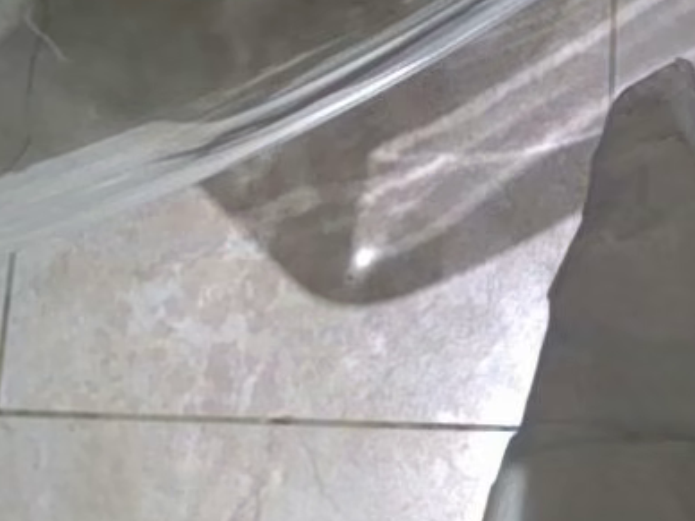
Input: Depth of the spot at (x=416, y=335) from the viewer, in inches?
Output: ~25.4 inches
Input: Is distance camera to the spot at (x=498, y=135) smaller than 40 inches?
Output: yes
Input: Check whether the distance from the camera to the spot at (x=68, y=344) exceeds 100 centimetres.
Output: no
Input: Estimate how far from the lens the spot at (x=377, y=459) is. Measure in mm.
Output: ~642 millimetres
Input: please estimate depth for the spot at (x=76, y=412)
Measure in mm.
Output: ~681 millimetres
